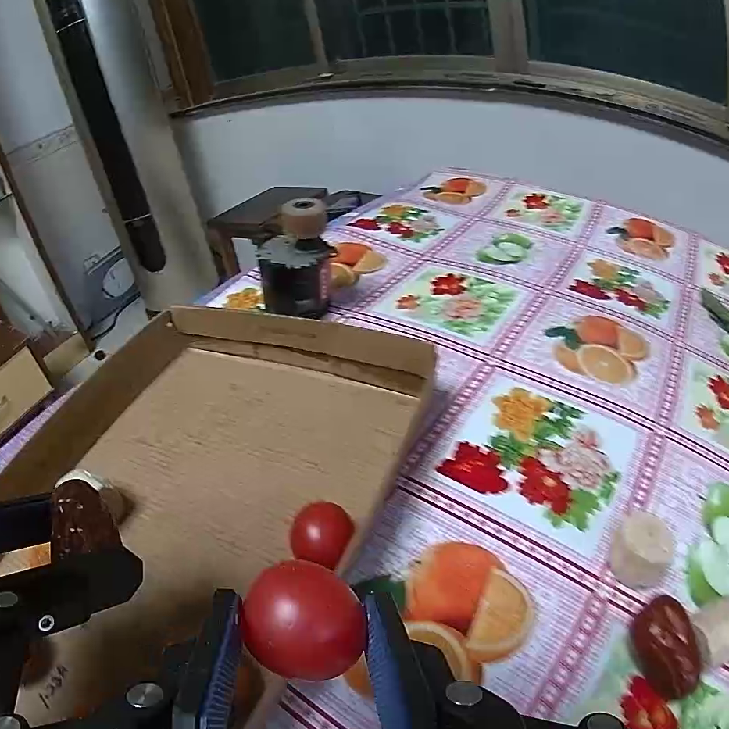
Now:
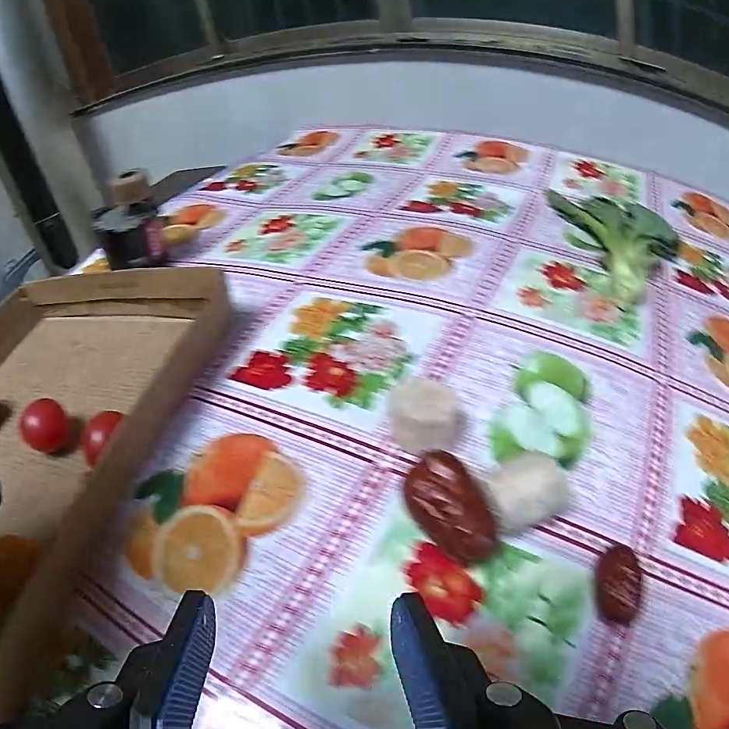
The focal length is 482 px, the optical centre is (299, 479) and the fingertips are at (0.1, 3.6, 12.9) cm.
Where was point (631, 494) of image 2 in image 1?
out of view
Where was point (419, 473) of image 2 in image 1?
[651, 617]
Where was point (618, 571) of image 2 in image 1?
out of view
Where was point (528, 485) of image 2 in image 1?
out of view
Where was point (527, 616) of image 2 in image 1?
out of view
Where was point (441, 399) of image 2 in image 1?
[660, 537]
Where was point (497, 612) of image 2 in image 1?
out of view
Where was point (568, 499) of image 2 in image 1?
out of view
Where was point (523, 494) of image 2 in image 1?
[726, 642]
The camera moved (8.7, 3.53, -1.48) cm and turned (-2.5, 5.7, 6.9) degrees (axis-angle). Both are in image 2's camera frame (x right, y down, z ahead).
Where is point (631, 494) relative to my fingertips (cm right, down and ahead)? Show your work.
In image 1: out of view, so can't triangulate
Depth ≈ 17.9 cm
Right of the camera ≈ 14.9 cm
Down from the camera ≈ 0.7 cm
Offset = (right, down, depth) - fingertips = (14.9, 0.7, 17.9) - (0.1, 3.6, 12.9) = (14.8, -2.9, 5.0) cm
Between the fingers? no
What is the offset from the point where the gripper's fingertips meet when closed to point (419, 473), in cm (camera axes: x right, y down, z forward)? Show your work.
In image 1: (651, 617)
Lens distortion: too large to triangulate
Depth ≈ 17.8 cm
Right of the camera = (x - centre x) * depth / focal length = (419 - 299) * 17.8 / 482 = 4.4 cm
Down from the camera = (y - centre y) * depth / focal length = (473 - 479) * 17.8 / 482 = -0.2 cm
Offset = (right, down, depth) - fingertips = (4.4, -0.2, 17.8) - (0.1, 3.6, 12.9) = (4.3, -3.8, 4.9) cm
Between the fingers? no
